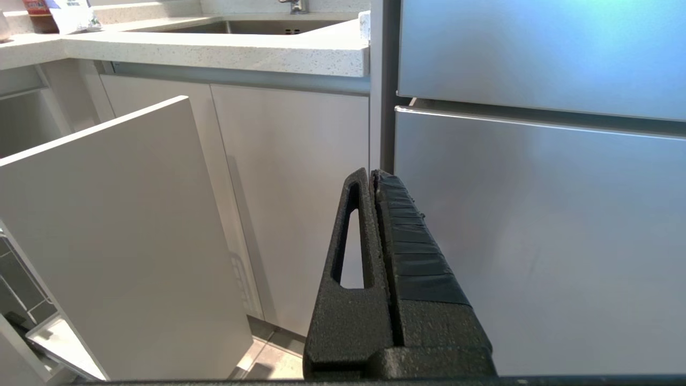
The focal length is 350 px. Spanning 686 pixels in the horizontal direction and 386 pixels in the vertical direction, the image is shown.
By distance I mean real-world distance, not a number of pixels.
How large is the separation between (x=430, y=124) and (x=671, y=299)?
34.0cm

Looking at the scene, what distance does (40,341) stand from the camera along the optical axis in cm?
82.9

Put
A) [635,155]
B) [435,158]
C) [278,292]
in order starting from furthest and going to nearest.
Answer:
1. [278,292]
2. [435,158]
3. [635,155]

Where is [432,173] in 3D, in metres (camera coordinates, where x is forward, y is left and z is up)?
(0.449, -0.116, 0.031)

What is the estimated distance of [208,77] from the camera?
24.46 inches

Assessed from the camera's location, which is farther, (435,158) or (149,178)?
(149,178)

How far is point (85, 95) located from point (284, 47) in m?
0.567

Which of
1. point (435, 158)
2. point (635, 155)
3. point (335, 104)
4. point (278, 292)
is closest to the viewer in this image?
point (635, 155)

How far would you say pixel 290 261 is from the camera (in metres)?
0.781

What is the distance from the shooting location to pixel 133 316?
56.0 cm

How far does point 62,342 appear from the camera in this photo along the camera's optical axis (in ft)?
2.725

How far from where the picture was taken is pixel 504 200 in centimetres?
42.2

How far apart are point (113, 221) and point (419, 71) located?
0.476 meters

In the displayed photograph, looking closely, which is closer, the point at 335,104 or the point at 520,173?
the point at 520,173

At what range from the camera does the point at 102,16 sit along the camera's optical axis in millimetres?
879

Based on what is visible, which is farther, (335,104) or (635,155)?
(335,104)

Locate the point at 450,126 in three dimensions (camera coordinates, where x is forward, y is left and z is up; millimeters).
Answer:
(409, -129, 84)

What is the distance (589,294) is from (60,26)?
108.2cm

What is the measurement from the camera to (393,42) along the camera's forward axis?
1.565 feet

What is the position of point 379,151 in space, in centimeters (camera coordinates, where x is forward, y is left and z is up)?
(54.2, -5.7, 7.2)

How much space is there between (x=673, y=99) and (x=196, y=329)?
0.814m

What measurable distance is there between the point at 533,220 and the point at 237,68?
492mm

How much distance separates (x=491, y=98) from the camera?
1.251 feet
